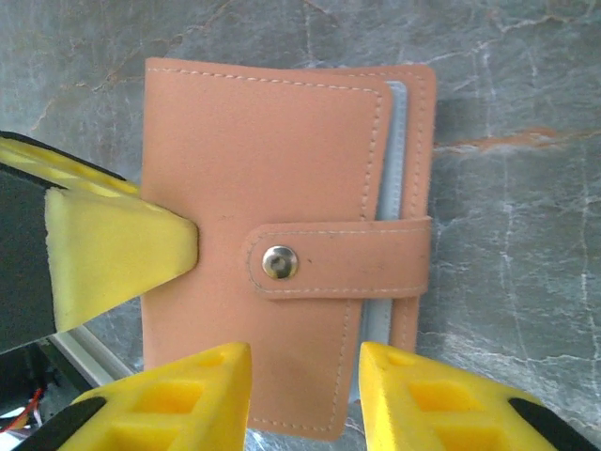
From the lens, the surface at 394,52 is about twelve centimetres away.
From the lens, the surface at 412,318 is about eleven centimetres away.
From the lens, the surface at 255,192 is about ten centimetres away.
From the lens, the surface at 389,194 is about ten centimetres away.
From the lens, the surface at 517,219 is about eleven centimetres away.
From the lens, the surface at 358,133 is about ten centimetres away.
